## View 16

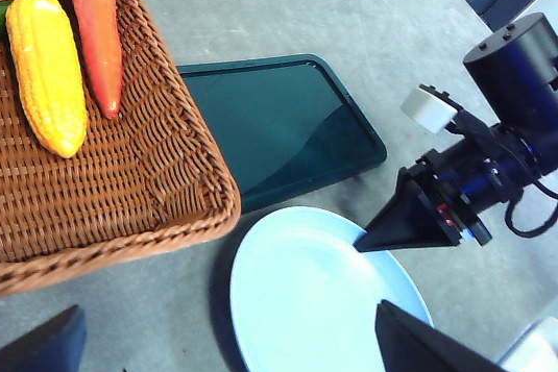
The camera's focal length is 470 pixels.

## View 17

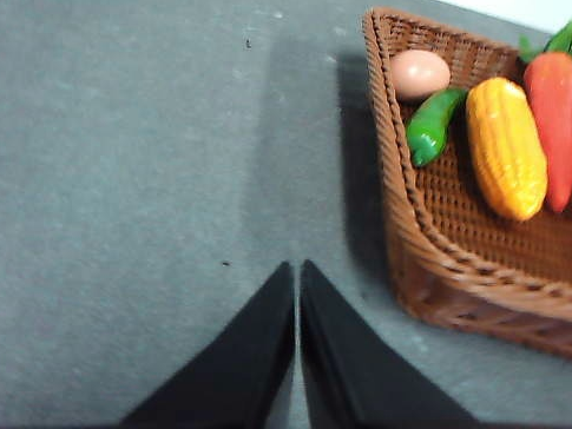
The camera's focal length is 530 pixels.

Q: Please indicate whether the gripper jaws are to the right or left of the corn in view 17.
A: left
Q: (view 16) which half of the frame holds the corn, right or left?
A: left
